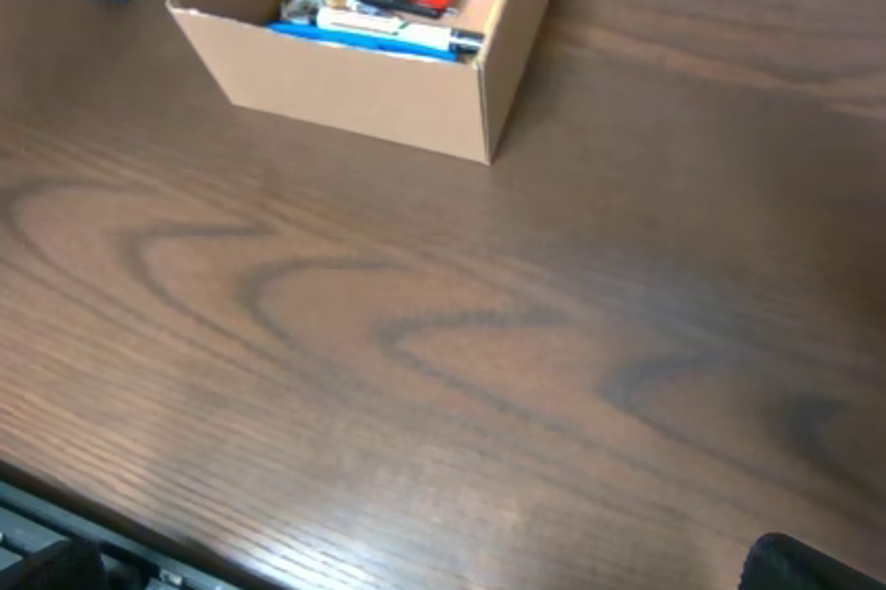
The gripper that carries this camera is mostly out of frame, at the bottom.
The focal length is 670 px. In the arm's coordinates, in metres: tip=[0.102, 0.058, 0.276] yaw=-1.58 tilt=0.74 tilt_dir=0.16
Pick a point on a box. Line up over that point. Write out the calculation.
Box: pixel (425, 104)
Spot straight below the gripper: (496, 559)
Gap right in the image ≈ -0.032 m
Gap up in the image ≈ 0.251 m
Image right, in the arm's axes = (cos(yaw), sin(yaw)) = (cos(-1.58), sin(-1.58)) = (-0.009, -1.000)
Image up, in the arm's axes = (-sin(yaw), cos(yaw)) = (1.000, -0.009)
Move = gap right × image right + gap up × image up = -0.032 × (-0.009, -1.000) + 0.251 × (1.000, -0.009) = (0.251, 0.030) m
Target = tip + move = (0.102, 0.058) + (0.251, 0.030) = (0.353, 0.088) m
Length of the move = √(0.251² + 0.030²) = 0.253 m
Already lined up (within 0.02 m)? 0.253 ≥ 0.02, so no
